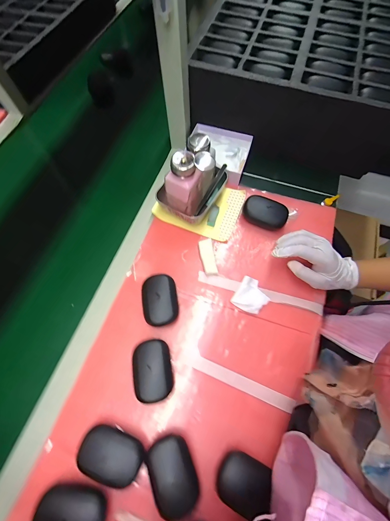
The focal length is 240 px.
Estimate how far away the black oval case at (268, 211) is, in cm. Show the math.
Endpoints: (243, 205), (286, 222)
True span ≈ 9.0 cm
Span in pixels = √((286 - 243)² + (222 - 205)²) = 46 px
Distance = focal length × true span / span in pixels = 240 × 9.0 / 46 = 47.0 cm
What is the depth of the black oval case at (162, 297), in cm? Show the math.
Endpoints: (160, 274), (160, 326)
True span ≈ 8.7 cm
Span in pixels = 326 - 274 = 52 px
Distance = focal length × true span / span in pixels = 240 × 8.7 / 52 = 40.2 cm
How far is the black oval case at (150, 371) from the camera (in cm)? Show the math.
Endpoints: (148, 340), (155, 403)
True span ≈ 9.4 cm
Span in pixels = √((155 - 148)² + (403 - 340)²) = 63 px
Distance = focal length × true span / span in pixels = 240 × 9.4 / 63 = 35.8 cm
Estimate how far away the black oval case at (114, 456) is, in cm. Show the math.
Endpoints: (81, 443), (139, 470)
True span ≈ 8.5 cm
Span in pixels = √((139 - 81)² + (470 - 443)²) = 64 px
Distance = focal length × true span / span in pixels = 240 × 8.5 / 64 = 31.9 cm
